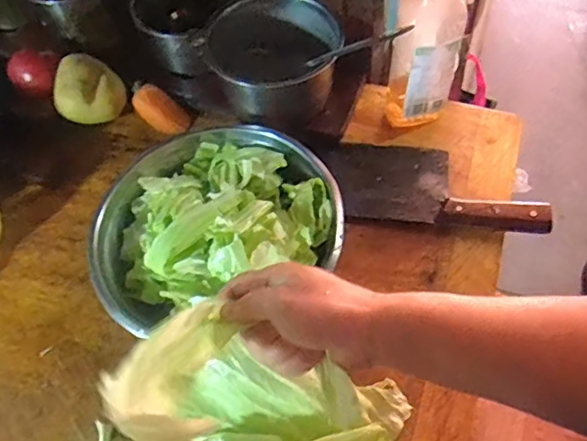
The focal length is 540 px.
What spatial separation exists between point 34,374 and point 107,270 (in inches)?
4.77

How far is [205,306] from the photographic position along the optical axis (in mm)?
388

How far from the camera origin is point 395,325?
1.159 feet

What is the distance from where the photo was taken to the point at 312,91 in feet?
2.033

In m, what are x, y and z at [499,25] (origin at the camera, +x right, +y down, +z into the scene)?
(0.683, -0.648, 1.770)

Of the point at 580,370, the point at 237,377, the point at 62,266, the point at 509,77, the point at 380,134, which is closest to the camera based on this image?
the point at 580,370

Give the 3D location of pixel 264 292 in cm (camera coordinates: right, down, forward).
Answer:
(-2.0, 5.0, 37.9)

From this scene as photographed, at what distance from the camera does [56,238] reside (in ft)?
1.996

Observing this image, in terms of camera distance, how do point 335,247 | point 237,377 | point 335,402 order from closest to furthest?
1. point 335,402
2. point 237,377
3. point 335,247

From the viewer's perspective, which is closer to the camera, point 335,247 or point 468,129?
point 335,247

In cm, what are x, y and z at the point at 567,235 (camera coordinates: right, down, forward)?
(74.6, 4.0, 144.0)

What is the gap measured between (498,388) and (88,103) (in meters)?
0.531

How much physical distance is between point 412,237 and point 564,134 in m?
1.099

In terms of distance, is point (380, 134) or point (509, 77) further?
point (509, 77)

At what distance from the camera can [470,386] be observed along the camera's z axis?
35.3 cm

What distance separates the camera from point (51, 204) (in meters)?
0.625

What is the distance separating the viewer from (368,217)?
586 millimetres

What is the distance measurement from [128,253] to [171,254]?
0.084 meters

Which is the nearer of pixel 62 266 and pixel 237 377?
pixel 237 377

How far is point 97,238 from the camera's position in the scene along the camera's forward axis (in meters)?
0.530

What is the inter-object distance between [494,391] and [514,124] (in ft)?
1.272

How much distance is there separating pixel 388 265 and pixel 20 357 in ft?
1.222

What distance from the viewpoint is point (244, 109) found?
0.617m
